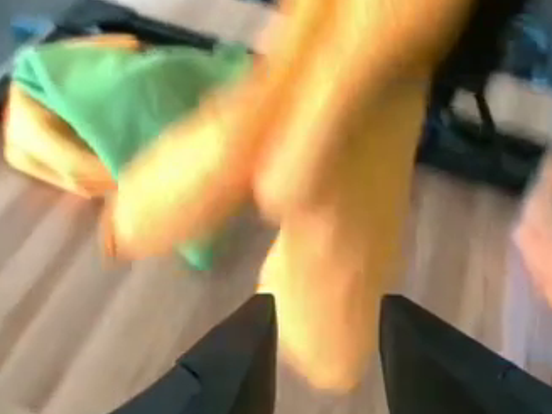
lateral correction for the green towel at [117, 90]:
Left.
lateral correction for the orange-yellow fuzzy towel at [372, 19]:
Right.
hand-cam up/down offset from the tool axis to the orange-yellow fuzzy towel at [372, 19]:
5.8 cm up.
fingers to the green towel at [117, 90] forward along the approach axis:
34.0 cm.
